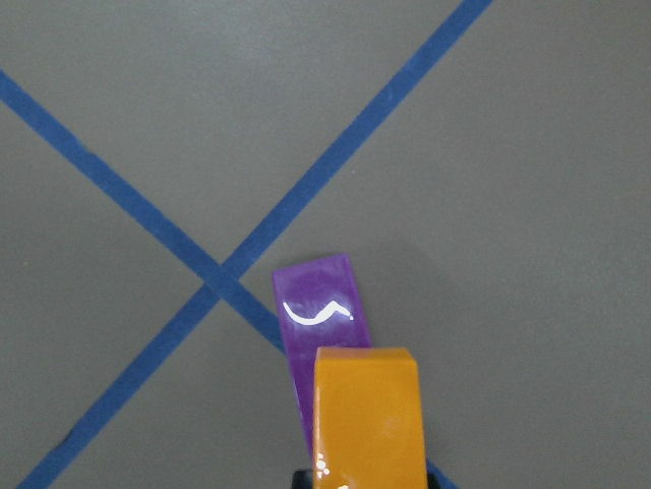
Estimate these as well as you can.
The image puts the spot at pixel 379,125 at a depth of 8.1 in.
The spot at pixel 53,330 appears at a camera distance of 7.9 in.
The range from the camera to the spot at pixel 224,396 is 7.9 in.
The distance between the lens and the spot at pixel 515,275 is 7.9 in.
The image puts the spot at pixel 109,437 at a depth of 7.8 in.
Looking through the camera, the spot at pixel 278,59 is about 8.1 in away.
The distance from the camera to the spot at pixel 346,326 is 7.4 in.
